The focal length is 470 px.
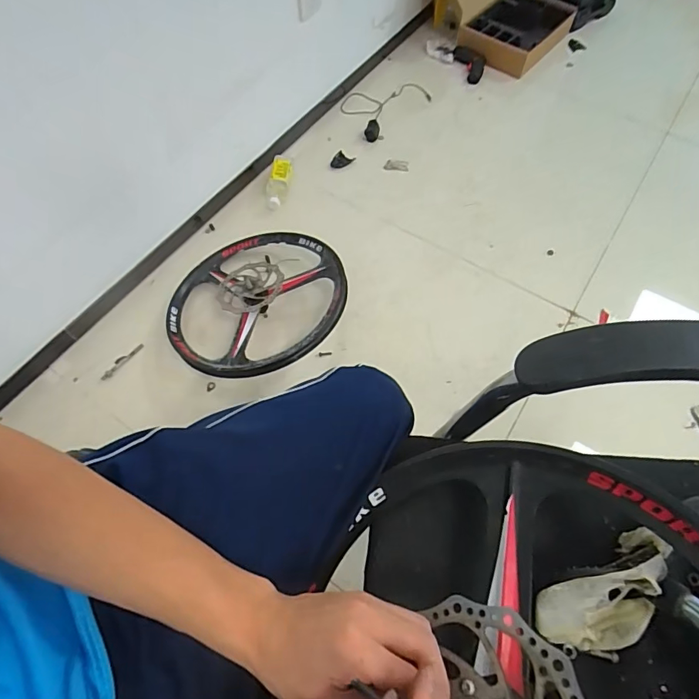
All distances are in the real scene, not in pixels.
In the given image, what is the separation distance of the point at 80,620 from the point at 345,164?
129.8cm

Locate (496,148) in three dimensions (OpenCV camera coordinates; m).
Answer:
(0.414, -0.569, 1.327)

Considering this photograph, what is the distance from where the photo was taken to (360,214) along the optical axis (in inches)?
52.01

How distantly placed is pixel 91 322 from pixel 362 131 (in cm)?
97.5

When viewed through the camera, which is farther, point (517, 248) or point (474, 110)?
point (474, 110)

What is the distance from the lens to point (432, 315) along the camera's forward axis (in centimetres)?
112.8

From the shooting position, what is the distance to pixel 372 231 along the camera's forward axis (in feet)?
4.215

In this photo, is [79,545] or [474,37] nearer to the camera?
[79,545]

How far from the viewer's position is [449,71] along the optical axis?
5.250 feet

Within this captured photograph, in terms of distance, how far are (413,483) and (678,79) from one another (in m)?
1.850

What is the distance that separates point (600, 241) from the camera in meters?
1.233

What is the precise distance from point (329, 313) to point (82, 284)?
1.732 feet

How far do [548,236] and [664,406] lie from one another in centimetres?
49.6

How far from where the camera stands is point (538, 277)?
120.9cm

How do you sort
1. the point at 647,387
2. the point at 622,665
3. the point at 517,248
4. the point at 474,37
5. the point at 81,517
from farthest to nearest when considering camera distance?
the point at 474,37 → the point at 517,248 → the point at 647,387 → the point at 622,665 → the point at 81,517

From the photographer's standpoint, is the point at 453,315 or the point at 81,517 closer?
the point at 81,517

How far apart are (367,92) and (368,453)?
1.436 meters

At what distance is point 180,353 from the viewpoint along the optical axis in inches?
40.31

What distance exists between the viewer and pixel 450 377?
1055 millimetres

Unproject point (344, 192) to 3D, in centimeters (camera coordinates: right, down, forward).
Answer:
(-1.4, -45.1, 135.3)

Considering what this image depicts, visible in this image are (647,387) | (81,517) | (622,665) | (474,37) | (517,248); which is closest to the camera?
(81,517)

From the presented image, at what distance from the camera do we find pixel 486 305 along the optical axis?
1119 millimetres

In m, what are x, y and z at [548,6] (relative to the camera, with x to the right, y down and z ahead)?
(0.682, -1.172, 1.606)
